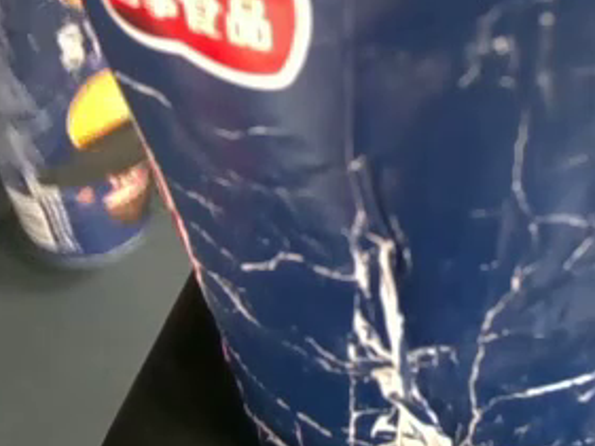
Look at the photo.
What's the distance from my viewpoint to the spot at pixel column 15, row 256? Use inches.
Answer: About 15.2 inches from the camera.
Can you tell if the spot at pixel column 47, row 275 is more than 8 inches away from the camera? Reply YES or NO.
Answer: YES.
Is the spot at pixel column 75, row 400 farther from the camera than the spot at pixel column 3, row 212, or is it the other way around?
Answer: The spot at pixel column 3, row 212 is further away.
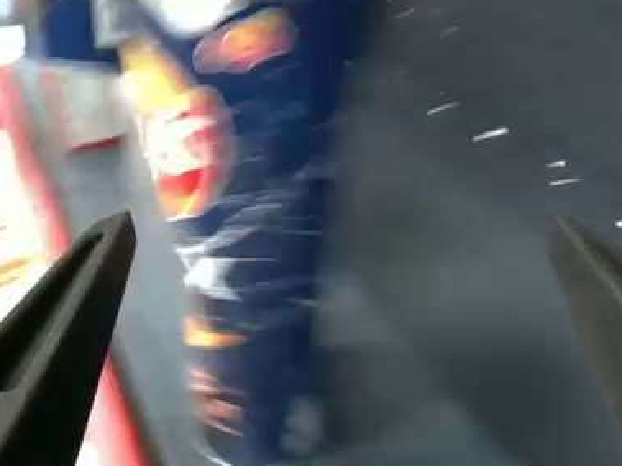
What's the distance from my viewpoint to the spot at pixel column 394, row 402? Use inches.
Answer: About 11.0 inches from the camera.
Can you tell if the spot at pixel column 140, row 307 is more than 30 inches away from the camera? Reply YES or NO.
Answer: NO.
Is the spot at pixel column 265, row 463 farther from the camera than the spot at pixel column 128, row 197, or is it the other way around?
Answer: The spot at pixel column 128, row 197 is further away.
